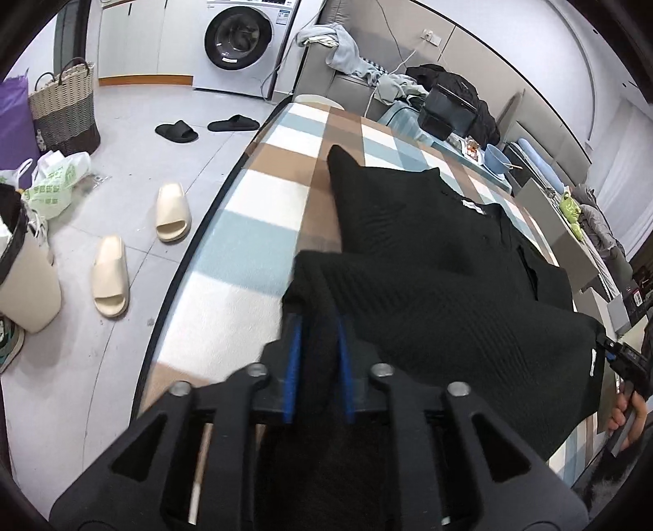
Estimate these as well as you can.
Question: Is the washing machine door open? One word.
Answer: No

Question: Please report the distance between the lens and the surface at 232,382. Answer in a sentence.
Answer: The surface at 232,382 appears at a camera distance of 6.8 cm.

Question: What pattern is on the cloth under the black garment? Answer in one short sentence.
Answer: It has a checked pattern of blue, brown and white.

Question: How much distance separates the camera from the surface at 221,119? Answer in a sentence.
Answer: The surface at 221,119 appears at a camera distance of 121.3 cm.

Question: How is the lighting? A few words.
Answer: Bright and fairly even

